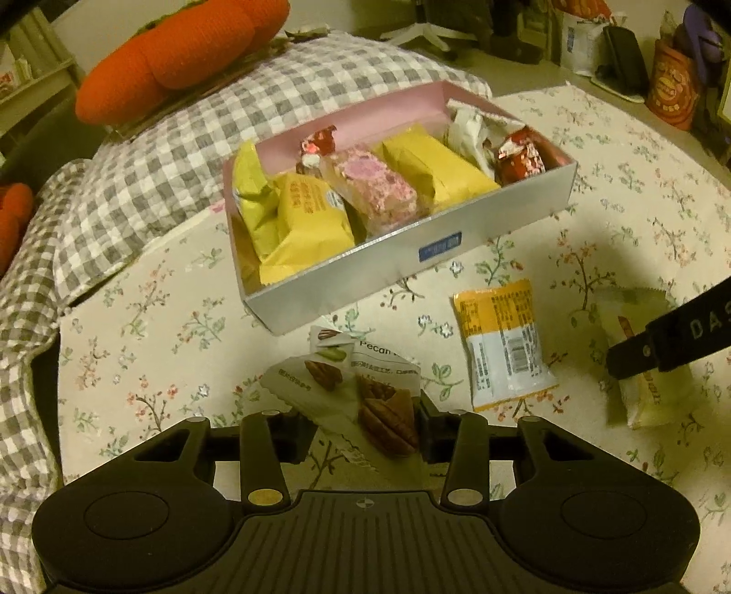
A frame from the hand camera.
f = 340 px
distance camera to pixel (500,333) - 18.6cm
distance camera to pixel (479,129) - 22.6cm
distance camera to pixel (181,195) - 30.6cm
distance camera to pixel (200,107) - 33.2cm
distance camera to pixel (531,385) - 17.2cm
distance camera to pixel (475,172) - 21.7cm
